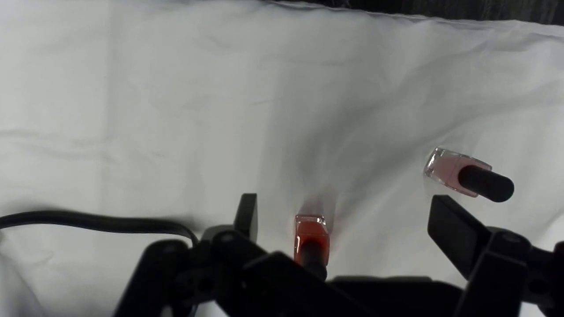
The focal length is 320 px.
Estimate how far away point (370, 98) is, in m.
0.273
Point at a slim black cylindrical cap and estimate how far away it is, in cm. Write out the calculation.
Location: (480, 181)
Endpoints: (481, 195), (490, 171)
Size in pixels = √((490 − 481)² + (195 − 171)²) = 26 px
Physical size ≈ 1.7 cm
Depth = focal length × physical size / size in pixels = 320 × 1.7 / 26 = 20.9 cm
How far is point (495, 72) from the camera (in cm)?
26.3
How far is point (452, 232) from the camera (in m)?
0.138
